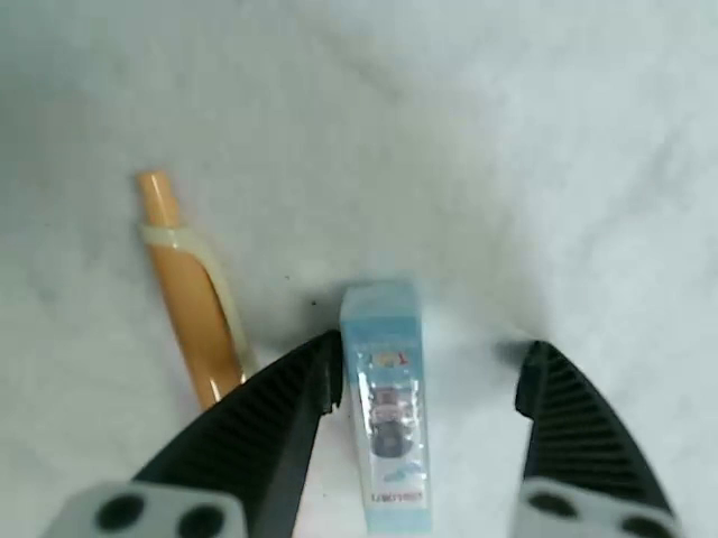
Which is farther out, pixel (344, 411) or the eraser at (387, 405)?
Pixel (344, 411).
From the camera, how far is pixel (595, 62)?
Somewhere near 0.112 metres.
If I'm looking through this camera, how far away is pixel (367, 405)?
Maybe 0.130 metres.
How far off is the yellow pen at (192, 291) from whoever took this picture?
0.131 metres, roughly.
How big is the depth gap between pixel (449, 299) and pixel (259, 58)?
My estimate is 0.023 metres.
depth of pixel (84, 128)
That's 0.118 metres.
how far away is pixel (323, 507) from the camera in this shot
The camera is 0.167 metres from pixel (323, 507).
